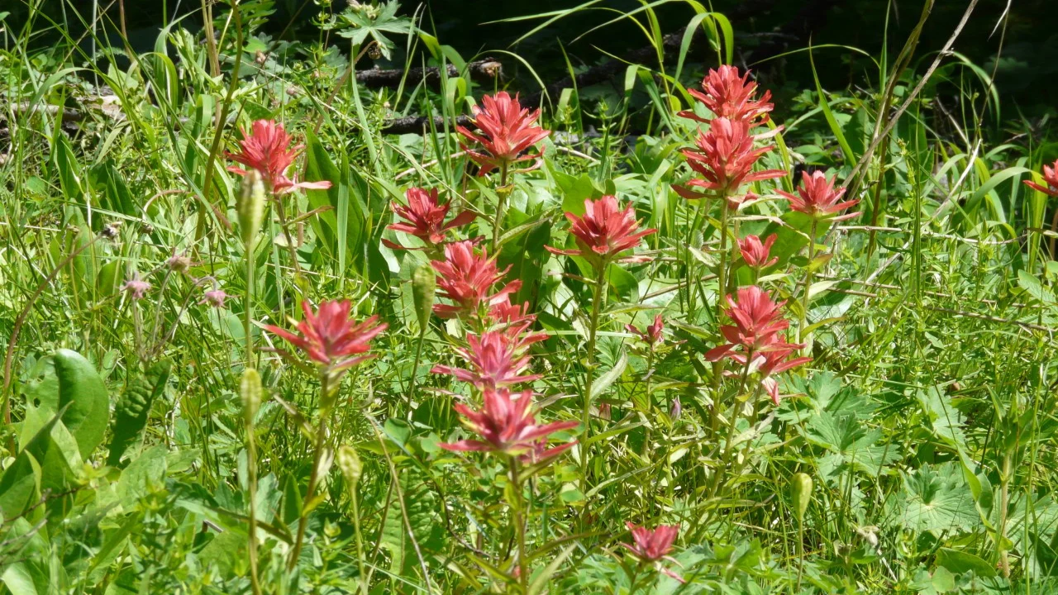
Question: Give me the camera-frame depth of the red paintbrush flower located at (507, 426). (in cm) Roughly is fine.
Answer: About 77 centimeters.

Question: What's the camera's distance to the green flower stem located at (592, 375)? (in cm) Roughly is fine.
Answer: The depth is 106 centimeters.

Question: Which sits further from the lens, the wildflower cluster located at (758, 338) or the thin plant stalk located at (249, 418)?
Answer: The wildflower cluster is the more distant one.

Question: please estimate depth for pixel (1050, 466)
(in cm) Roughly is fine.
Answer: Looks like 114 centimeters.

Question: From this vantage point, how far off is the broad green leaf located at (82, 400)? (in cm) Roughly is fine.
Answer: The broad green leaf located at (82, 400) sits about 102 centimeters away.

